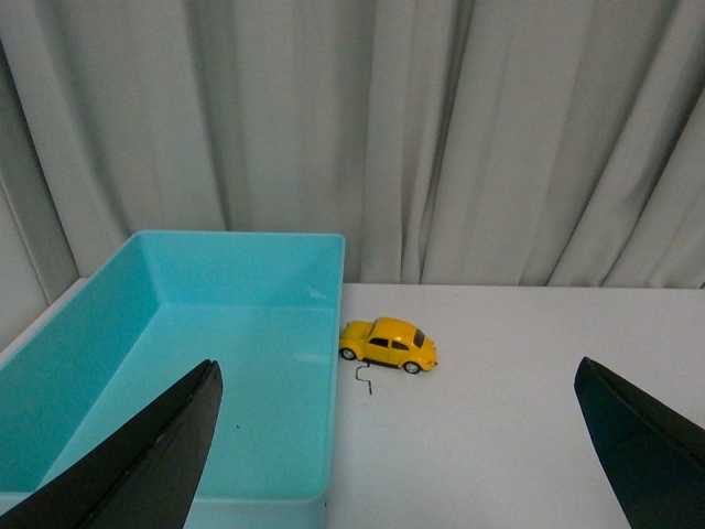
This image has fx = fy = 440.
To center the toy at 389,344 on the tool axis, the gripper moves 3.0 centimetres right and 22.6 centimetres down.
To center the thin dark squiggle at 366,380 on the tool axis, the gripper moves 0.6 centimetres right and 25.7 centimetres down.
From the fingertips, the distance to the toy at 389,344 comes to 36.2 centimetres.
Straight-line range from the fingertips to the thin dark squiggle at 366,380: 36.6 centimetres.
